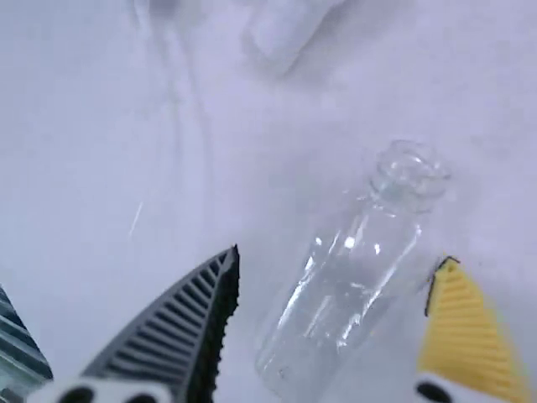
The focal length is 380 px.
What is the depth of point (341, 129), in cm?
13.9
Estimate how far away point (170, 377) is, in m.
0.081
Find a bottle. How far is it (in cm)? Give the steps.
Pixel: (355, 273)
Edges: (313, 240), (393, 304)
Span in the image = √((393 - 313)² + (304 - 240)²) = 102 px
Actual span ≈ 4.5 cm
Depth = focal length · actual span / span in the image = 380 · 4.5 / 102 = 16.8 cm
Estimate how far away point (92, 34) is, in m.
0.188
